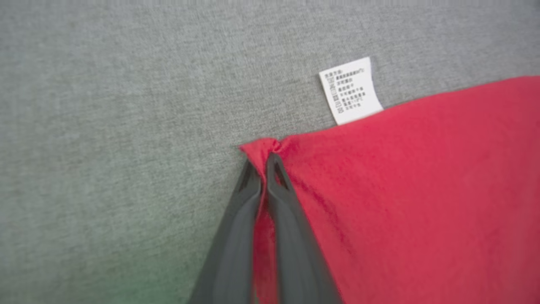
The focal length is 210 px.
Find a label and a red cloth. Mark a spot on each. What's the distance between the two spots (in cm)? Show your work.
Label: at (346, 79), depth ≈ 10.3 cm
Red cloth: at (415, 178), depth ≈ 9.9 cm
Difference across the image ≈ 5.9 cm
Depth difference = 10.3 − 9.9 = 0.4 cm
Distance = √(difference across the image² + depth difference²) = √(5.9² + 0.4²) = 5.9 cm
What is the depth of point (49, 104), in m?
0.09
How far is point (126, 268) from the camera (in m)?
0.08
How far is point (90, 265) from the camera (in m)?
0.08
